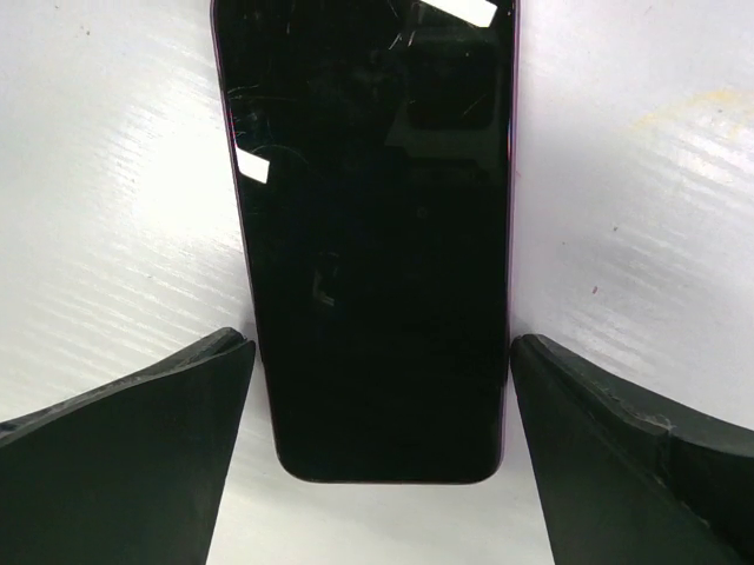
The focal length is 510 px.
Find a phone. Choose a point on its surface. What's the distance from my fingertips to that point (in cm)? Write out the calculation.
Where the fingertips would meet: at (381, 342), depth ≈ 14.9 cm
Phone: at (366, 81), depth ≈ 12.1 cm
Ahead = object depth - fingertip depth = 12.1 - 14.9 = -2.8 cm
Right of the fingertips ≈ -0.3 cm
Down from the fingertips ≈ -6.6 cm
Straight-line distance = sqrt(ahead^2 + right^2 + down^2) = sqrt((-2.8)^2 + (-0.3)^2 + (-6.6)^2) = 7.2 cm
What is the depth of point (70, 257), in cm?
15.0
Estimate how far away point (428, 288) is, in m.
0.139
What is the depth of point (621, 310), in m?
0.145
